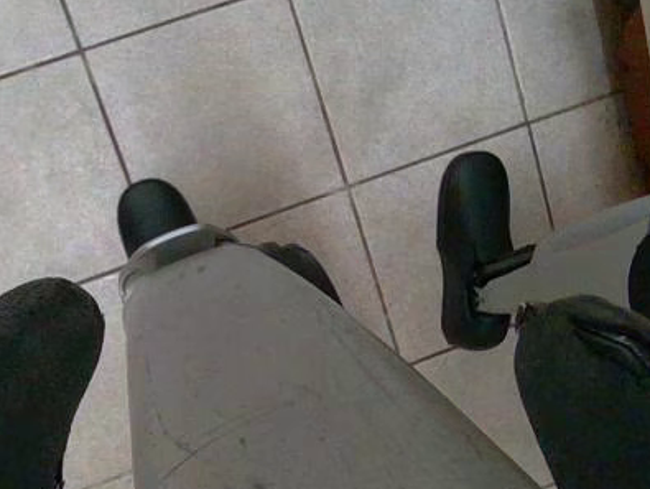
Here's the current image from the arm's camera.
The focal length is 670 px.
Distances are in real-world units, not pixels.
Pixel [455, 364] and pixel [102, 58] are 460 millimetres apart.
Along the camera's viewing axis, pixel [450, 2] is 650 millimetres out.
Comparing how far pixel [455, 364] and pixel [320, 468] are from the camera, the nearer is pixel [320, 468].
